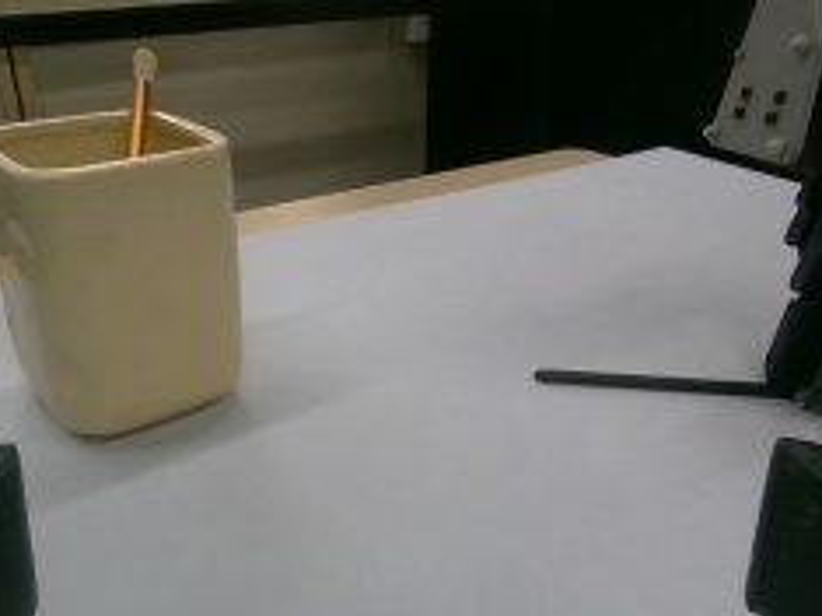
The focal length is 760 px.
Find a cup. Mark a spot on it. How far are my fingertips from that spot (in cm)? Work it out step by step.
Where the fingertips would meet: at (381, 470), depth ≈ 11.4 cm
Cup: at (117, 271), depth ≈ 27.1 cm
Forward = object depth - fingertip depth = 27.1 - 11.4 = 15.7 cm
Right of the fingertips ≈ -8.1 cm
Down from the fingertips ≈ -6.1 cm
Total distance = sqrt(forward^2 + right^2 + down^2) = sqrt(15.7^2 + (-8.1)^2 + (-6.1)^2) = 18.7 cm
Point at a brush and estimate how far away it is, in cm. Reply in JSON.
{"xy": [659, 379], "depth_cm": 34.3}
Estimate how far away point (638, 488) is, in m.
0.286
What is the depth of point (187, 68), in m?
1.533
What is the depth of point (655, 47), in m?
1.235
